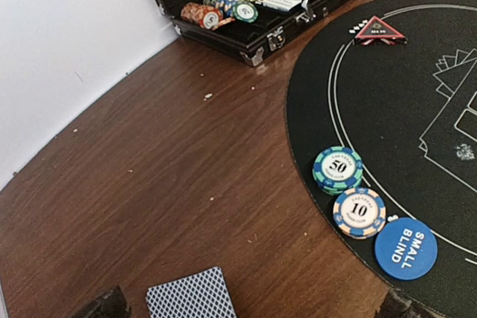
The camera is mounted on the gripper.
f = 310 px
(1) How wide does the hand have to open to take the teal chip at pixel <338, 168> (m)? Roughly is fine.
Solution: 0.04 m
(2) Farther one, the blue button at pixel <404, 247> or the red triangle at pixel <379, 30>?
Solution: the red triangle
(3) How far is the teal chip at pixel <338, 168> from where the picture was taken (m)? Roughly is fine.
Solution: 0.24 m
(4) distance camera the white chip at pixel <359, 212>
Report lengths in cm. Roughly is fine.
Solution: 21 cm
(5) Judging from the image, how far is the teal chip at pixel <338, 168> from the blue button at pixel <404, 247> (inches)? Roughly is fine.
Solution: 3 in
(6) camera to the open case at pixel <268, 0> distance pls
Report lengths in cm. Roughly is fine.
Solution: 42 cm
